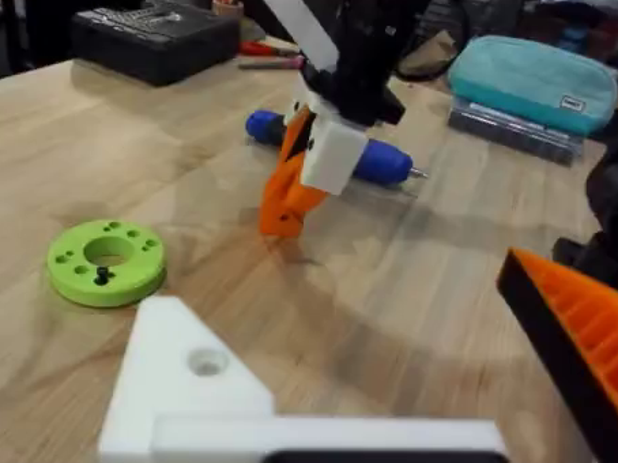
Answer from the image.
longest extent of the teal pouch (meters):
0.24
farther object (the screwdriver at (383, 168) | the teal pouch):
teal pouch
